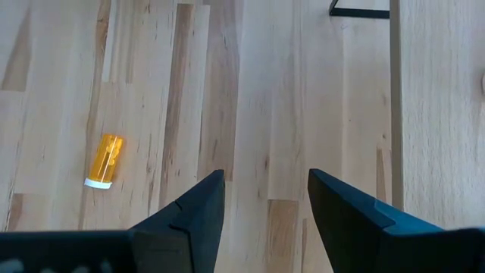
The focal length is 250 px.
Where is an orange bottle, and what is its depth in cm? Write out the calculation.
Position in the image: (105, 161)
Edges: (96, 187), (114, 135)
Span in pixels = sqrt((114 - 96)^2 + (187 - 135)^2) = 55 px
Physical span: about 6.3 cm
Depth = focal length * physical span / span in pixels = 250 * 6.3 / 55 = 28.6 cm
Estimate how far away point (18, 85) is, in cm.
30.5
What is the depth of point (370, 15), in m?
0.324
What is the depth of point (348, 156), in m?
0.304
